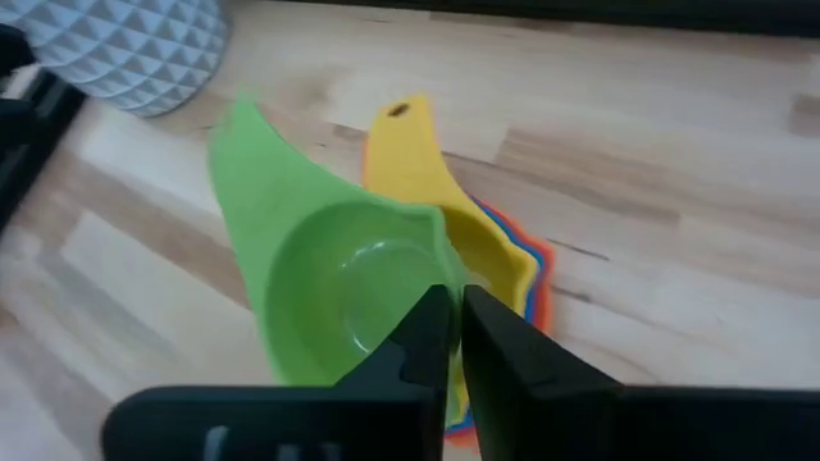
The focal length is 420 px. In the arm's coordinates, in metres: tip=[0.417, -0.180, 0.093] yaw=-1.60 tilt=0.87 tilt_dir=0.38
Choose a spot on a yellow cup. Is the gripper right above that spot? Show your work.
Yellow cup: at (423, 192)
Spot straight below the gripper: (525, 351)
Offset right in the image ≈ -0.021 m
Offset up in the image ≈ 0.051 m
Image right, in the arm's axes = (cos(yaw), sin(yaw)) = (cos(-1.60), sin(-1.60)) = (-0.029, -1.000)
Image up, in the arm's axes = (-sin(yaw), cos(yaw)) = (1.000, -0.029)
Move = offset right × image right + offset up × image up = -0.021 × (-0.029, -1.000) + 0.051 × (1.000, -0.029) = (0.052, 0.020) m
Goal = tip + move = (0.417, -0.180) + (0.052, 0.020) = (0.469, -0.160) m
Distance to move = √(0.052² + 0.020²) = 0.056 m
Lined up (within 0.02 m)? 0.056 ≥ 0.02, so no
